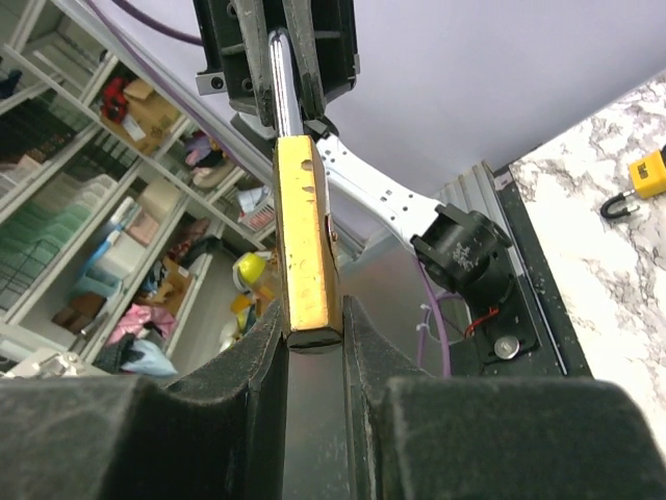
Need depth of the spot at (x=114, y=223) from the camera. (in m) 2.104
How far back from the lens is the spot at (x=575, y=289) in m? 0.463
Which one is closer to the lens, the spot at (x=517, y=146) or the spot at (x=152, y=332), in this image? spot at (x=517, y=146)
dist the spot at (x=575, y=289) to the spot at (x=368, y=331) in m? 0.445
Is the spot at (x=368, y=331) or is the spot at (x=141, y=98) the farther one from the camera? spot at (x=141, y=98)
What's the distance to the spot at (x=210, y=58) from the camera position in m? 0.194
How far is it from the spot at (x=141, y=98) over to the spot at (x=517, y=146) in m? 1.913
